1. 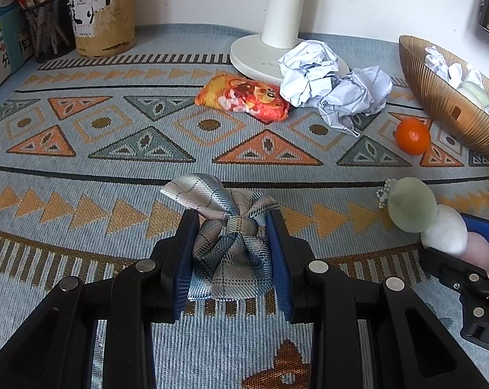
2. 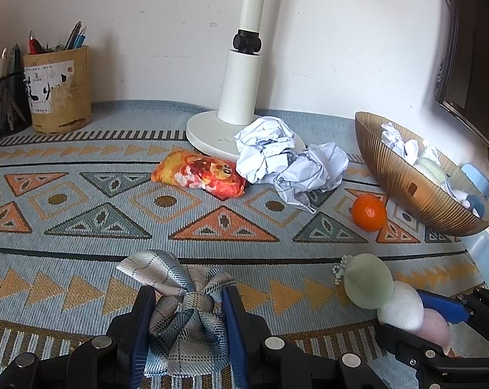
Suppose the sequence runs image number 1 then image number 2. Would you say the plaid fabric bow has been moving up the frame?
no
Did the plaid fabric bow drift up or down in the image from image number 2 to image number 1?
up
